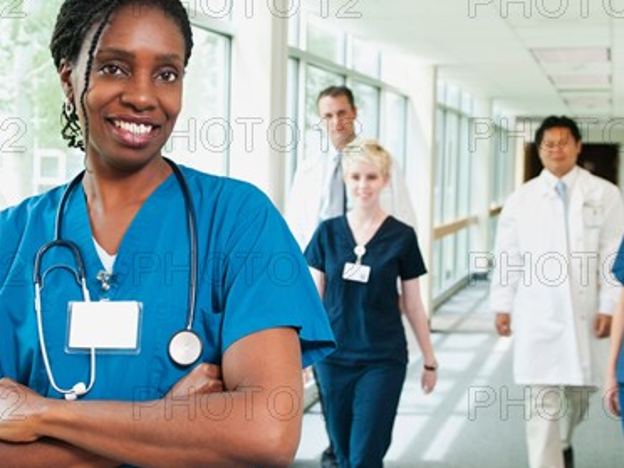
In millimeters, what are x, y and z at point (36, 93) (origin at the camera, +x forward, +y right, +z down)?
(3186, -909, -464)

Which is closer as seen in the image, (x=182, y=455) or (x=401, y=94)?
(x=182, y=455)

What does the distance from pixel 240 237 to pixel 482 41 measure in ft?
20.3

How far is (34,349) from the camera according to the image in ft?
3.87

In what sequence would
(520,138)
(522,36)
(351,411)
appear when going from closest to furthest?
(351,411), (522,36), (520,138)

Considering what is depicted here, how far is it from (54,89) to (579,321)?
7.25 feet

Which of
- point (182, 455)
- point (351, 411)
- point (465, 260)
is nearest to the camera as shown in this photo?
point (182, 455)

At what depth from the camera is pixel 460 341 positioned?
806 cm

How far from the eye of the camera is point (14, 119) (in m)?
3.11

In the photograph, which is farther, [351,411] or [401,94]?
[401,94]

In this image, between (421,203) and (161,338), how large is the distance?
7.85 m

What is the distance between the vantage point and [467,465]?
4.59 metres

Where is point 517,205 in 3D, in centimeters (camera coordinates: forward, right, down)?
(406, 86, -12)

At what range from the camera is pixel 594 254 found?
12.9ft

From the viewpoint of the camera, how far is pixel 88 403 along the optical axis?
1.10 m

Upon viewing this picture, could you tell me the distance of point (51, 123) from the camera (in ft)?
11.0

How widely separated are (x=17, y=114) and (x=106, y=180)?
1993 mm

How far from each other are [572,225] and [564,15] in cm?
246

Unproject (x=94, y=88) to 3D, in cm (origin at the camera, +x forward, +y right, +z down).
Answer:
(119, -27, -18)

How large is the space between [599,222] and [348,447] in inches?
59.8

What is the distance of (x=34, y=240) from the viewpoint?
1234 mm

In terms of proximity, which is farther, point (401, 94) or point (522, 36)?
point (401, 94)

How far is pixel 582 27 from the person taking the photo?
6.39 metres
